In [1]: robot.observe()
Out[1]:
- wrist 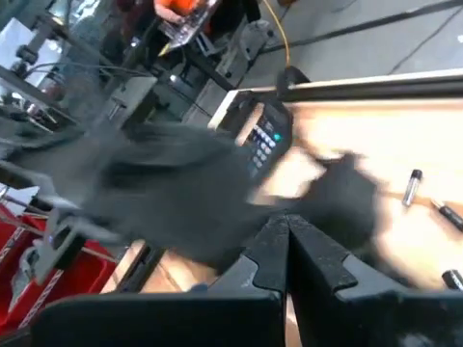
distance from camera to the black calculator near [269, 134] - 0.55 m
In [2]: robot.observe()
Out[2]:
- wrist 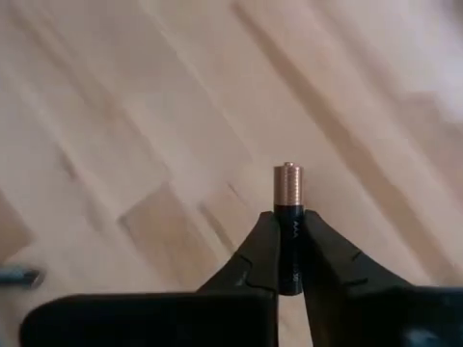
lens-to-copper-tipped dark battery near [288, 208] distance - 0.10 m
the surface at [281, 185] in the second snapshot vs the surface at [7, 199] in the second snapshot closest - the surface at [281, 185] in the second snapshot
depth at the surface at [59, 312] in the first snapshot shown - 0.04 m
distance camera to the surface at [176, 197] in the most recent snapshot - 0.18 m
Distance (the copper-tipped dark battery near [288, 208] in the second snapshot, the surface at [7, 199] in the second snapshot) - 0.17 m
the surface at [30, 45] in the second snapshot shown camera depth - 0.19 m
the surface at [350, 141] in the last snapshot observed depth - 0.18 m
